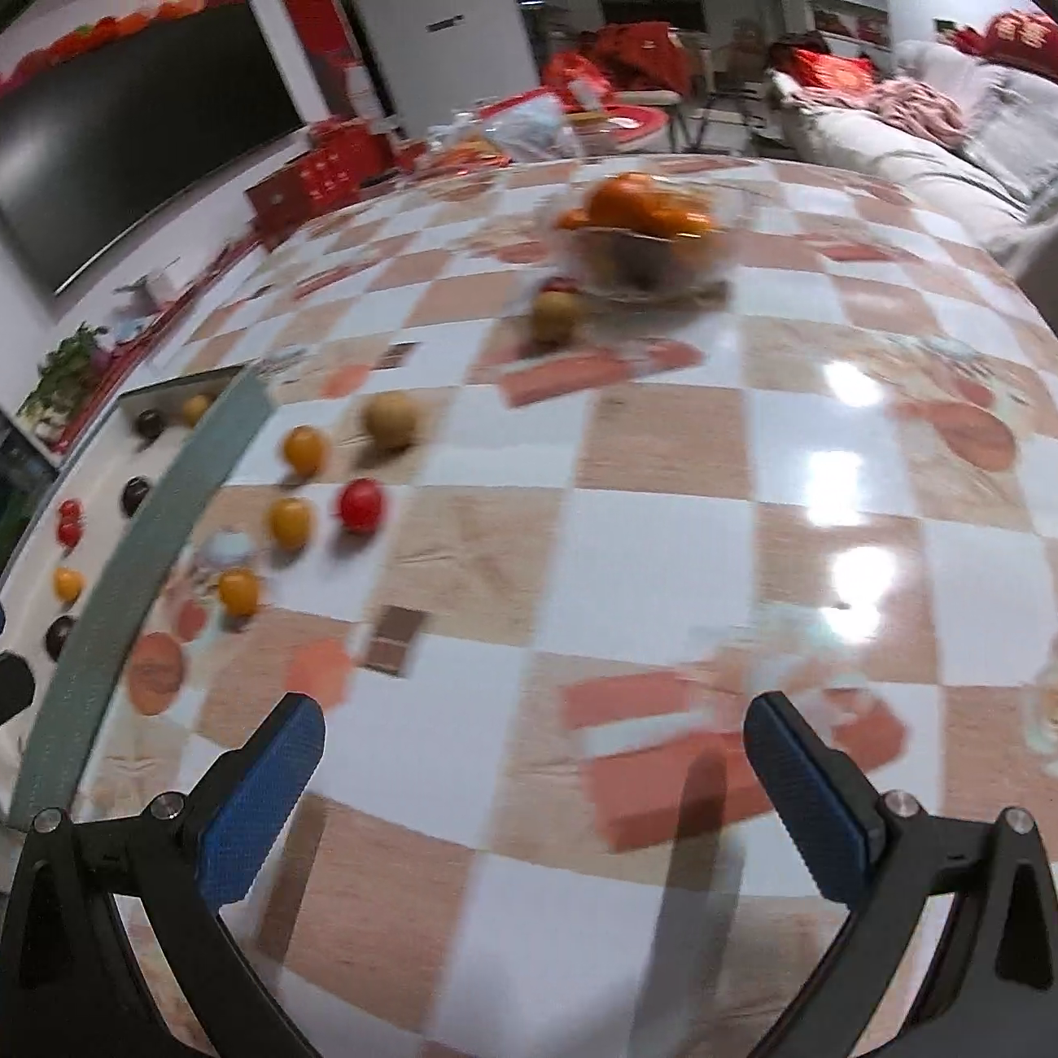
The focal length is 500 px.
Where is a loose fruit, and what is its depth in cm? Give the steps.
Location: (360, 503)
Edge pixels: (361, 478), (361, 534)
Apparent size = 534 - 478 = 56 px
True size ≈ 2.2 cm
Distance = focal length * true size / apparent size = 500 * 2.2 / 56 = 19.6 cm
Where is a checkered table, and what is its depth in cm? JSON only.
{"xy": [788, 490], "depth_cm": 16.1}
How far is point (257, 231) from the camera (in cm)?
176.2
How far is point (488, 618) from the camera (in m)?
0.161
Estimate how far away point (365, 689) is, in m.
0.157
